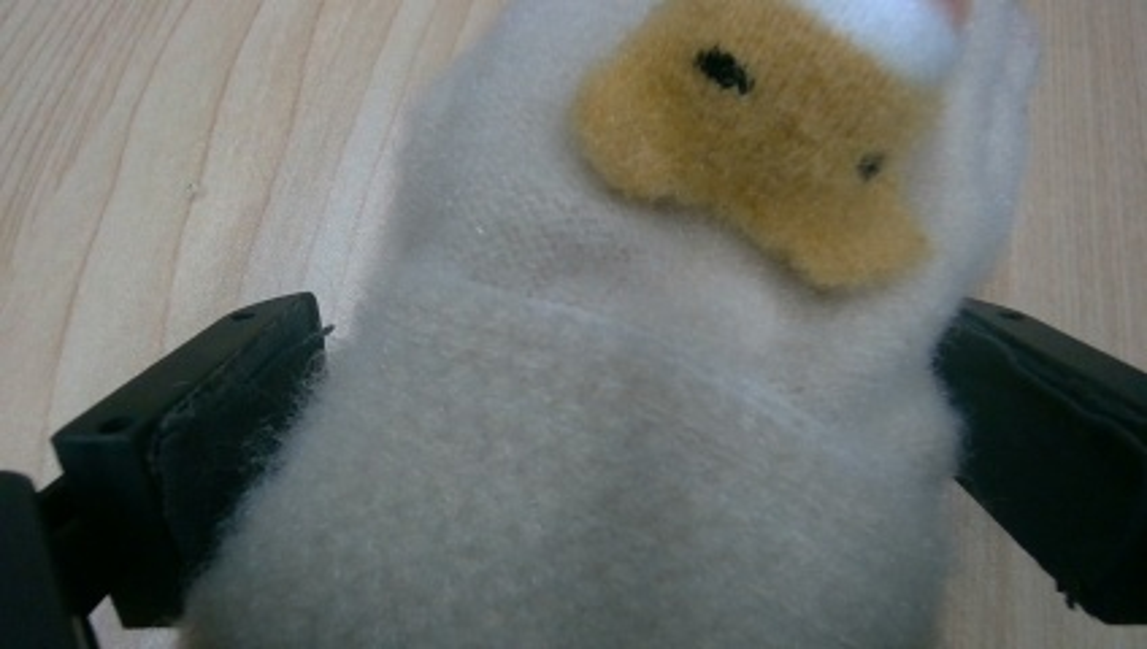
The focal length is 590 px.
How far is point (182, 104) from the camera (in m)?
0.12
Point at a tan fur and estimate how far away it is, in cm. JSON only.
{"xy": [753, 155], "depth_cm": 5.7}
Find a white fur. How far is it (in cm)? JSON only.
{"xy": [618, 455], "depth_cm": 5.3}
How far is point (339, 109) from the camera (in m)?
0.12
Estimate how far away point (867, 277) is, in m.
0.06
